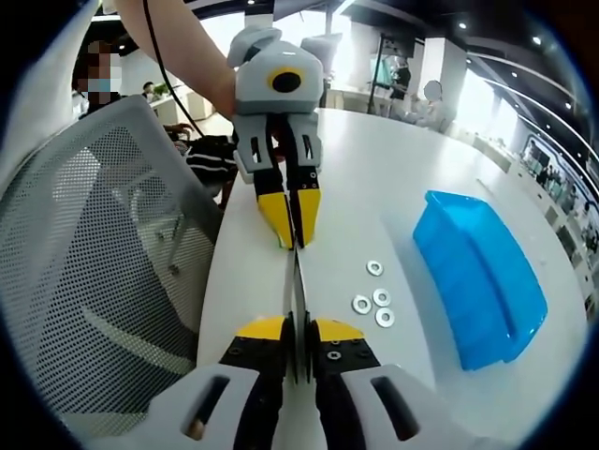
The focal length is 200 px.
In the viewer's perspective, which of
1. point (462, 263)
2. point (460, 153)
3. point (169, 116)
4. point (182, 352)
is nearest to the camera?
point (462, 263)

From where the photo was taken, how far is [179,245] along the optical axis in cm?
20.8

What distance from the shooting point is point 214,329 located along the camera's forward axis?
111 mm

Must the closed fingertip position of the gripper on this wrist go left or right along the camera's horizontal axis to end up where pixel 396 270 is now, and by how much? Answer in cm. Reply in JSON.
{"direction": "right", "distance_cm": 7.8}

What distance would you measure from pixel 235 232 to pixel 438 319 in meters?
0.192

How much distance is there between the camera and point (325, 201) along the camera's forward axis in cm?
21.7

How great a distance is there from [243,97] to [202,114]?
4180 millimetres

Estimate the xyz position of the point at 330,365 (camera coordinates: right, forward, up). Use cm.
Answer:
(1.2, 6.5, -5.4)

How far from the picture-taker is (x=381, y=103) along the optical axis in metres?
1.763

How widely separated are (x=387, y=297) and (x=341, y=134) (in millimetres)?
382

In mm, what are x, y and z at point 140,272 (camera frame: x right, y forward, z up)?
(-150, 138, -39)

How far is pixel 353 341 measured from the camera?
0.271ft

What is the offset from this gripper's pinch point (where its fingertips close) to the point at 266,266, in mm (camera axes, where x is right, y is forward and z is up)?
(-31, 26, 33)

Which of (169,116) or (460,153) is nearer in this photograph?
(460,153)

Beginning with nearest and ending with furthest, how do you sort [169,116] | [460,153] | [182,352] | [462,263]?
1. [462,263]
2. [182,352]
3. [460,153]
4. [169,116]

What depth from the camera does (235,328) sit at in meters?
0.113

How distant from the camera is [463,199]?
6.32 inches

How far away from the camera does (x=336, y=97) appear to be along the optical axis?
1.768 m

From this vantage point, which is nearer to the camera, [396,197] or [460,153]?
[396,197]

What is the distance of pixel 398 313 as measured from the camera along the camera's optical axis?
12.5 cm

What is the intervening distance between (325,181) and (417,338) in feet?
0.670

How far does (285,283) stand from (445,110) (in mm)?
2248

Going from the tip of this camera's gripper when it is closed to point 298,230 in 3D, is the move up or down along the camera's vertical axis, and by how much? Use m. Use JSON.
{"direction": "up", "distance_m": 0.062}

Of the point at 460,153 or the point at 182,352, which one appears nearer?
the point at 182,352

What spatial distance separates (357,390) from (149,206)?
0.796ft

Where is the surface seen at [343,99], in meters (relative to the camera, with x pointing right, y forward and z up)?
(0.475, 1.801, 1.432)

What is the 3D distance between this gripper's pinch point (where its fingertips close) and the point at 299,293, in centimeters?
2.0
